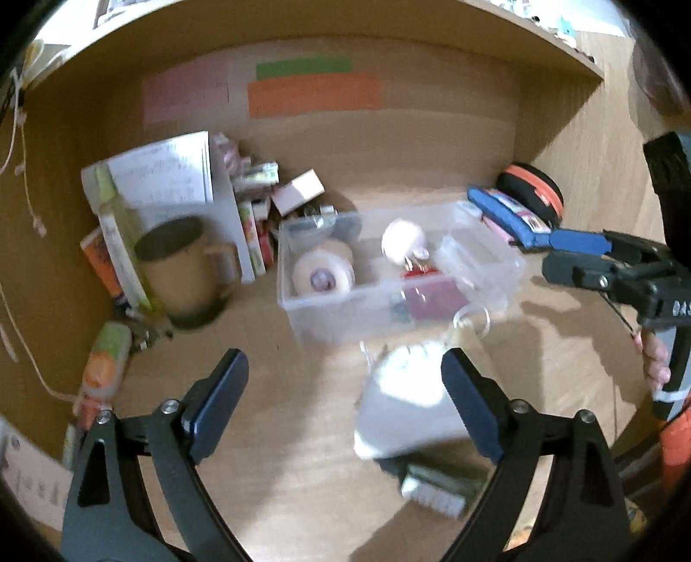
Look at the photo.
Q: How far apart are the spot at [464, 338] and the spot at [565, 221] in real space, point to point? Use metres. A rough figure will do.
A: 0.37 m
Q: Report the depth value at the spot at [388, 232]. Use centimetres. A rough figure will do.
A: 34 cm
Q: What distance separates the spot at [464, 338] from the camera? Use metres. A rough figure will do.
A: 0.23 m
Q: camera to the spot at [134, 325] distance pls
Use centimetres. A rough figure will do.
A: 27 cm
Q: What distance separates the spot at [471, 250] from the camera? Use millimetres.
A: 345 mm
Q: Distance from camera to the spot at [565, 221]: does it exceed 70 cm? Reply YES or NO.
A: NO
